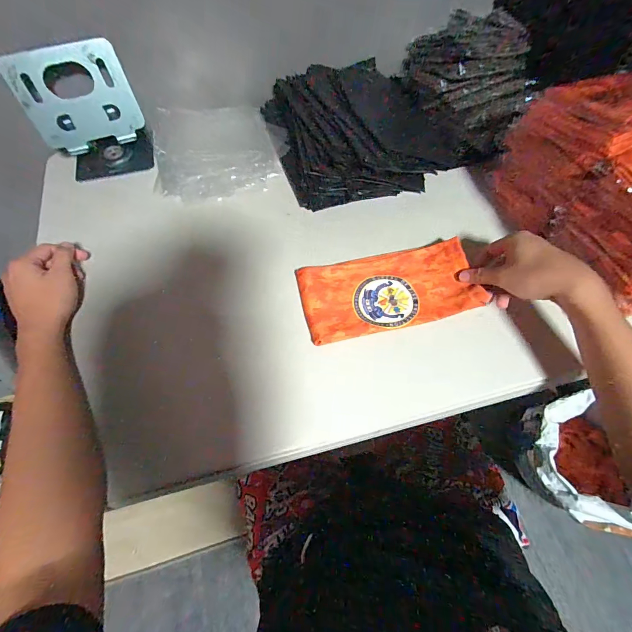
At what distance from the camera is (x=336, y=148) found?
483 millimetres

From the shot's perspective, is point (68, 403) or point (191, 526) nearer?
point (68, 403)

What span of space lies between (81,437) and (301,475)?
0.316m

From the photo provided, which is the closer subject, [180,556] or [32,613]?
[32,613]

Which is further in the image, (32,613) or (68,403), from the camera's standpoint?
(68,403)

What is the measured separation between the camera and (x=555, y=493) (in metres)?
0.650

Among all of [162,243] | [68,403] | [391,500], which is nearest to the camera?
[68,403]

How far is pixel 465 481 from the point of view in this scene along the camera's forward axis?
1.673 ft

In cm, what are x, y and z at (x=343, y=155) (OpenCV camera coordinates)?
(4.0, -23.4, 48.9)

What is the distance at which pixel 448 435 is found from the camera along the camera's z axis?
56.1 centimetres

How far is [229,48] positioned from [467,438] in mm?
791

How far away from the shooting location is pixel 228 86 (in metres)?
0.618

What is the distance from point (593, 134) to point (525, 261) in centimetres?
14.9

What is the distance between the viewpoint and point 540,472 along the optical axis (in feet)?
2.216

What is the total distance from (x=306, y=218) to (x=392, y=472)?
43.1 cm

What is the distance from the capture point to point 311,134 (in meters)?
0.490

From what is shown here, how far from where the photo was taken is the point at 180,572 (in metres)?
0.914

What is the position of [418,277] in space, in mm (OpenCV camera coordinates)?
(146, -55, 472)

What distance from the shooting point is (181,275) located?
55.0 centimetres

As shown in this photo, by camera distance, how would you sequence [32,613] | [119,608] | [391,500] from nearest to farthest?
[32,613] → [391,500] → [119,608]

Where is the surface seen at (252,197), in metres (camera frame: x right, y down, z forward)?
(-0.106, -0.199, 0.562)

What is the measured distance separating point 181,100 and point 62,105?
177 millimetres

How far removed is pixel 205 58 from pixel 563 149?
0.572 metres
